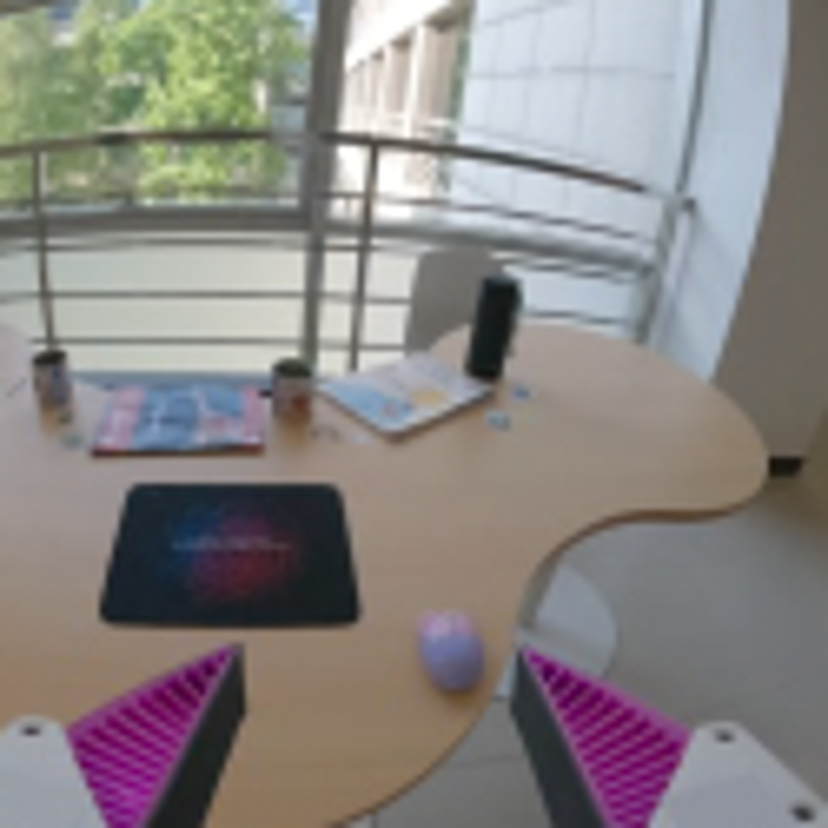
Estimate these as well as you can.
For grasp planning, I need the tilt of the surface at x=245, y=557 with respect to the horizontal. About 1 deg.
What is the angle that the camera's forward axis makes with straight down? About 60 deg.
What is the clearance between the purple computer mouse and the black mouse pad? About 75 millimeters.
